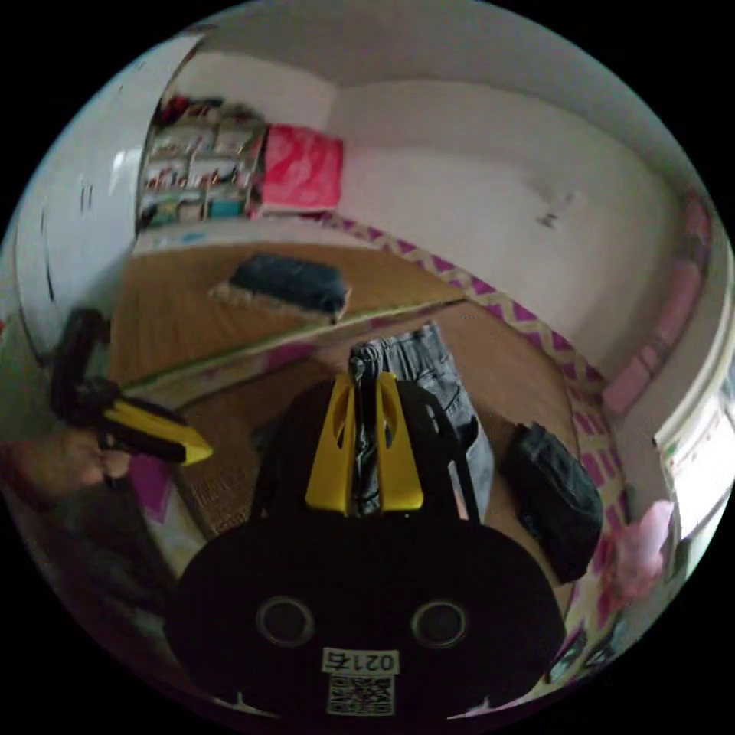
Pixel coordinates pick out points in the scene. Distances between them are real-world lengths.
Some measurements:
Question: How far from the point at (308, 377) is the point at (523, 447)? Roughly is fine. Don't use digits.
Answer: Five hundred eighty-seven millimetres.

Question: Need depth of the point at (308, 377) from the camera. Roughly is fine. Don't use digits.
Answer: Five hundred seventeen millimetres.

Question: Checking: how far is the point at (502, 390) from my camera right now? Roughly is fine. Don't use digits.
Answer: Seven hundred eighty-eight millimetres.

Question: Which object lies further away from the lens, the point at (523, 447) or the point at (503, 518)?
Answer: The point at (523, 447).

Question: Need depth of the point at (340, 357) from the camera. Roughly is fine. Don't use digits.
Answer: Six hundred six millimetres.

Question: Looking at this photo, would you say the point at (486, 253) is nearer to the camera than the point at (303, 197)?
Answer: Yes.

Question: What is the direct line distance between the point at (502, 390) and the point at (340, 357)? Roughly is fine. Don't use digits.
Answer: Six hundred fifty-eight millimetres.

